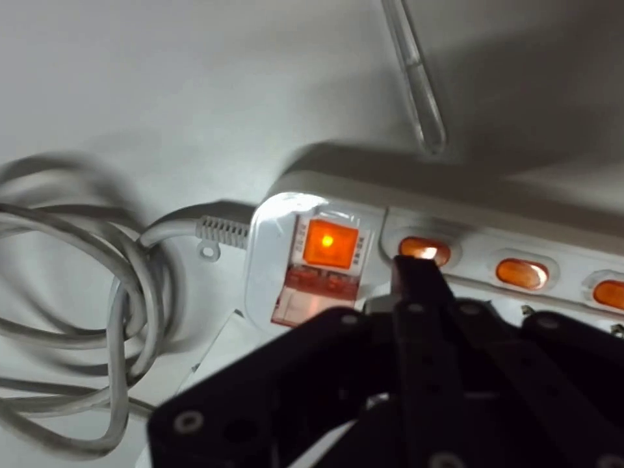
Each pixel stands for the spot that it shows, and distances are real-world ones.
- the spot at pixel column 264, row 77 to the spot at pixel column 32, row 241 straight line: 15.8 centimeters
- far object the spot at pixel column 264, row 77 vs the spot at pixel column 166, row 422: The spot at pixel column 264, row 77
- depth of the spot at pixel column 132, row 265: 24.3 centimeters
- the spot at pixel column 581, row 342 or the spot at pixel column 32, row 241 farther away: The spot at pixel column 32, row 241
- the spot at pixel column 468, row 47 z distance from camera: 20.2 centimeters
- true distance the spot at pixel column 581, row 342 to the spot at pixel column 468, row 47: 14.0 centimeters
